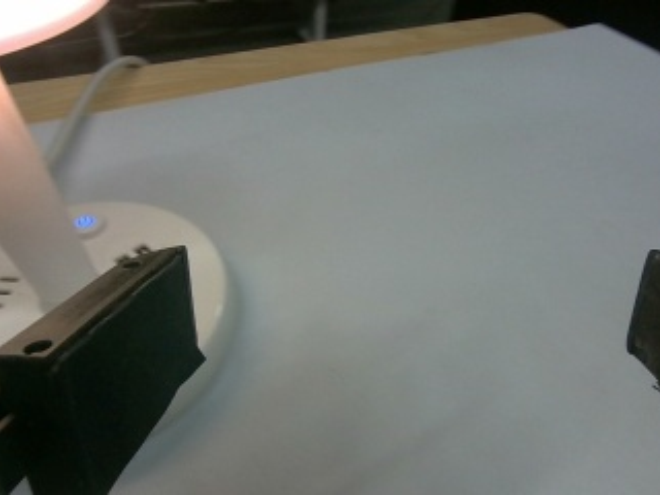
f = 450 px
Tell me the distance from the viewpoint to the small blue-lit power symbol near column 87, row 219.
Somewhere near 8.4 inches.
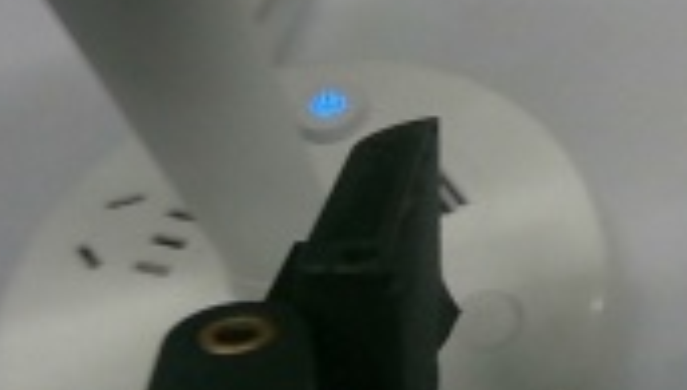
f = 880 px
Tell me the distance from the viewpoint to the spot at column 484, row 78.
Somewhere near 9.1 inches.
